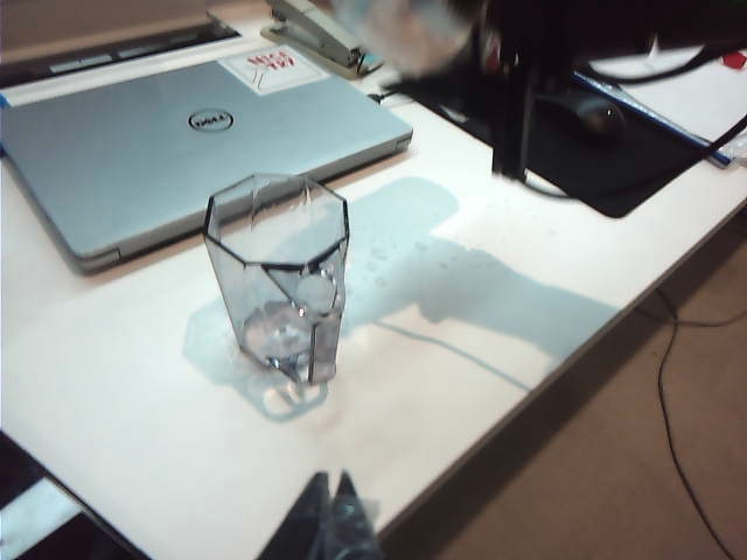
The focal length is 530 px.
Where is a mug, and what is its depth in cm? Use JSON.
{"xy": [281, 273], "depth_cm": 26.3}
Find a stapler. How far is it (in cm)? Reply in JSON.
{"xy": [314, 29], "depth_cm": 63.2}
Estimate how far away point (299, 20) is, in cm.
64.0
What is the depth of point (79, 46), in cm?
62.7
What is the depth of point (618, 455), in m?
1.146
